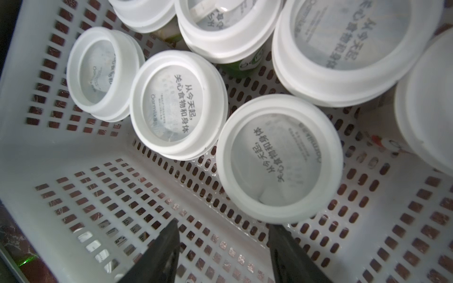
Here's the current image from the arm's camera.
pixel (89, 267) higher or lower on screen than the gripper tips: lower
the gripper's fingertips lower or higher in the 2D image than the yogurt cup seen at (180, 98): lower
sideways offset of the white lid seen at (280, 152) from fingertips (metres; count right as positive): +0.033
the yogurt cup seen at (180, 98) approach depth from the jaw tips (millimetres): 50
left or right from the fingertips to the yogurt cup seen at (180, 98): left
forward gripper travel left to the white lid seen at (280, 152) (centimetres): 1.7
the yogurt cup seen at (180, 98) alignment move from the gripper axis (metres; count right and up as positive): -0.031, +0.061
